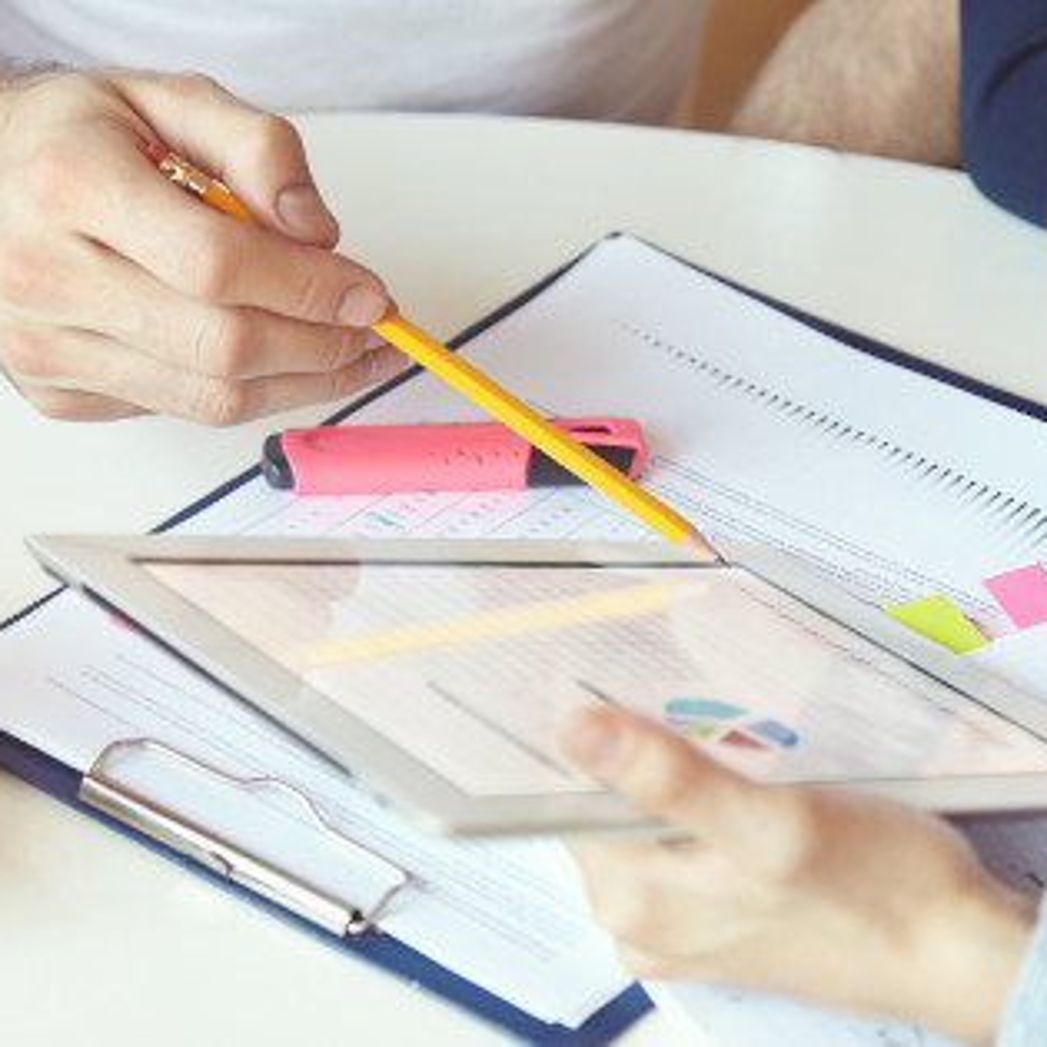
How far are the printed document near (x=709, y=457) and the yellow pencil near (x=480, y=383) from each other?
0.070 meters.

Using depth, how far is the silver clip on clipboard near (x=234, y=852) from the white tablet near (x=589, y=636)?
0.083 meters.

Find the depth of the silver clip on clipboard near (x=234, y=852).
0.566 meters.

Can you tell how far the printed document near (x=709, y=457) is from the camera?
0.687 meters.

